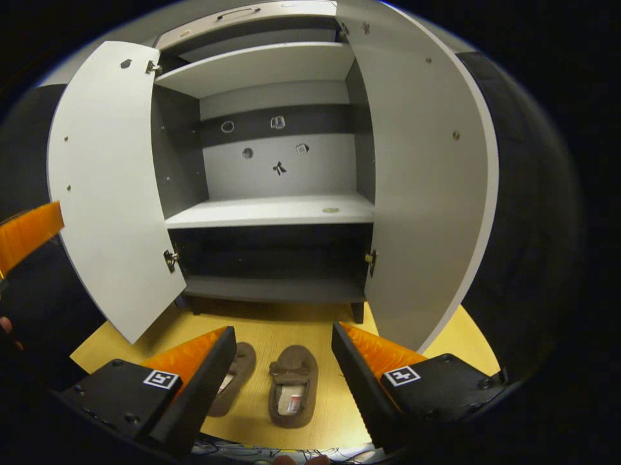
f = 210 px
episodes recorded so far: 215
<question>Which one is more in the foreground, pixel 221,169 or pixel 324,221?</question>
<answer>pixel 324,221</answer>
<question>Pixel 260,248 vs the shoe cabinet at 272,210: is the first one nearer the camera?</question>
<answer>No.</answer>
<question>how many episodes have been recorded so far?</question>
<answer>215 episodes</answer>
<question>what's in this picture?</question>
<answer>a fisheye view of an open, empty white and dark grey cabinet with a pair of brown shoes on the floor in front of it and gripper fingers in the foreground.</answer>
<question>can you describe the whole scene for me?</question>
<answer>a cabinet stands with both white doors swung open, showing bare shelves and a few small marks or stickers on the back panel. a pair of brown slip-on style shoes with bows sits on the light yellowish wood-look floor in front of it. two black and orange gripper fingers with square markers reach in from the bottom, and the edges of the view are dark.</answer>
